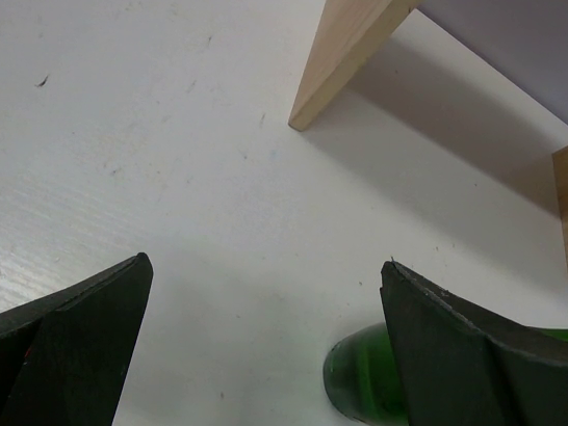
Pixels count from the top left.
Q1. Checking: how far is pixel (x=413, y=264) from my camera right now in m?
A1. 0.369 metres.

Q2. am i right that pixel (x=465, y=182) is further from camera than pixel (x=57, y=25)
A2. Yes.

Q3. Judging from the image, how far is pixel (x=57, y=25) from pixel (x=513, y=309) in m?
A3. 0.477 metres.

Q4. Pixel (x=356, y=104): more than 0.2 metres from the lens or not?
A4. Yes.

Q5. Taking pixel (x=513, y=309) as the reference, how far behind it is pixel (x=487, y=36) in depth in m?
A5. 0.141 metres.

